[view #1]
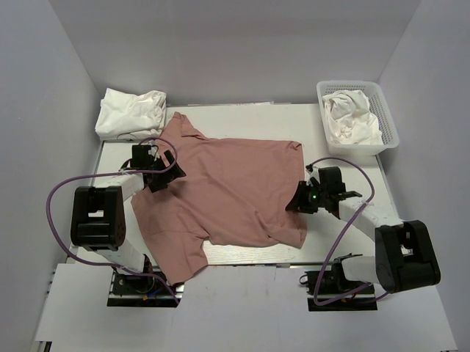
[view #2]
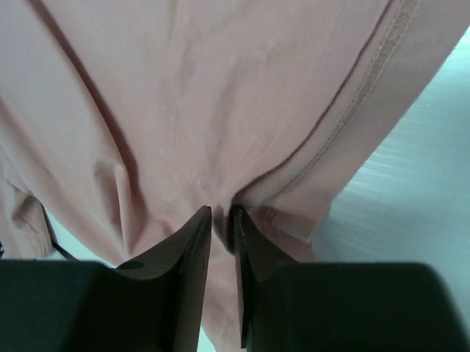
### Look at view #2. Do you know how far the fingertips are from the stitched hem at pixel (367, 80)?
That's about 8.9 centimeters.

